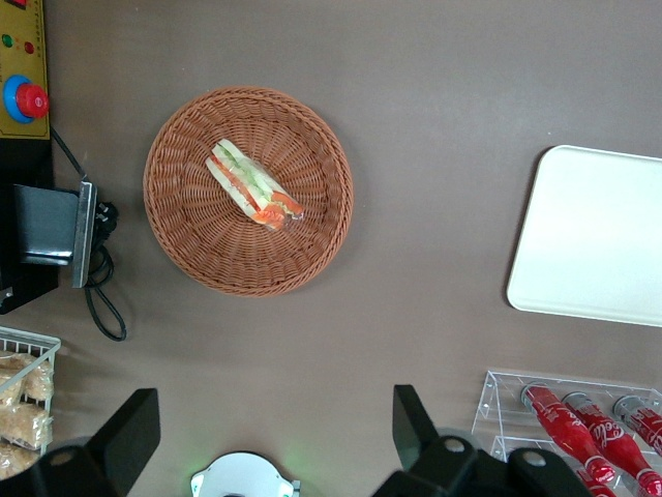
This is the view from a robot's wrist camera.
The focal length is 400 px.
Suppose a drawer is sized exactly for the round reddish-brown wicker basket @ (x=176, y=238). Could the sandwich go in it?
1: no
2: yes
2

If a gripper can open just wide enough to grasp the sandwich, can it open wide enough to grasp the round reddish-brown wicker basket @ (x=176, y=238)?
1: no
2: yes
1

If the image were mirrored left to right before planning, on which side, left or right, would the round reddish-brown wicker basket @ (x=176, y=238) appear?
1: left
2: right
2

